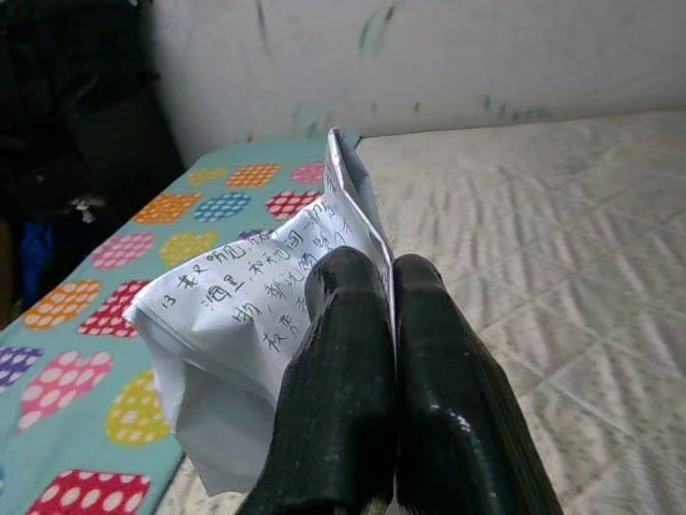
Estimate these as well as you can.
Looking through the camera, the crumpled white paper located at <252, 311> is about 10.0 cm away.
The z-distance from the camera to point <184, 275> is 9.2 cm.
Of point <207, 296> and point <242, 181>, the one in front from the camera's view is point <207, 296>.
